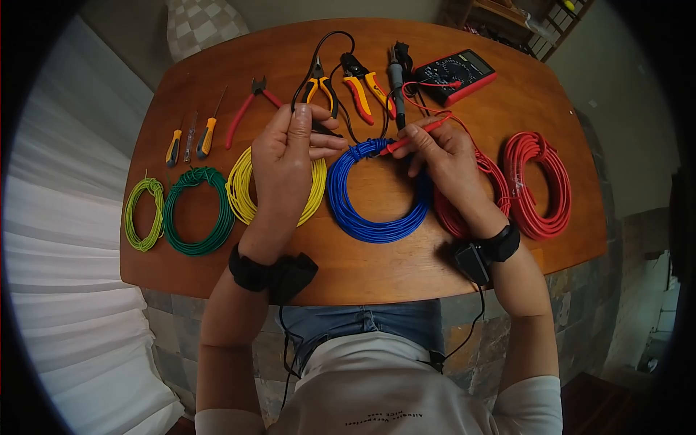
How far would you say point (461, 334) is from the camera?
3.103ft

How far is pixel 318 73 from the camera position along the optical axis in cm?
31.4

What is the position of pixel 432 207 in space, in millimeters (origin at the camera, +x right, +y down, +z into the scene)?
(115, -24, 285)

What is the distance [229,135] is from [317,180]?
0.593 ft

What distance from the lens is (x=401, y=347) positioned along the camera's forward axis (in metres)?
0.350

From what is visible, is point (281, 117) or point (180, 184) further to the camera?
point (180, 184)

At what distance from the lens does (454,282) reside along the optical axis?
274 millimetres

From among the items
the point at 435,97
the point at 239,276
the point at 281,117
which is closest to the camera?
the point at 281,117

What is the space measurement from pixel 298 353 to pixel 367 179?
1.314 ft

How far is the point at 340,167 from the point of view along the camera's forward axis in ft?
0.919

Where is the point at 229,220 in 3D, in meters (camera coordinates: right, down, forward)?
(-0.167, -0.006, 0.287)

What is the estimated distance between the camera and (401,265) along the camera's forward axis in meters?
0.279

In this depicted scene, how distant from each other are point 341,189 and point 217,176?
0.612ft

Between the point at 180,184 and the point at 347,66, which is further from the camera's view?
the point at 347,66

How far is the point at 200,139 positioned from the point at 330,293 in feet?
1.036

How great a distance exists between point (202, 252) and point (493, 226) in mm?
387

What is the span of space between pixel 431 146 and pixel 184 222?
378 millimetres

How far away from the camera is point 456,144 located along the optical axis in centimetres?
20.7

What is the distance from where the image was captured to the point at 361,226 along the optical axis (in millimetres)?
266

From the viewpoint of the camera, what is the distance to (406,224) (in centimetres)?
27.4

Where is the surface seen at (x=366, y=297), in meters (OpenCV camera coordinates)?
(0.025, 0.094, 0.275)

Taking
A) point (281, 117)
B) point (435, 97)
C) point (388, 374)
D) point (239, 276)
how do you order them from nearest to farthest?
point (281, 117) < point (239, 276) < point (388, 374) < point (435, 97)
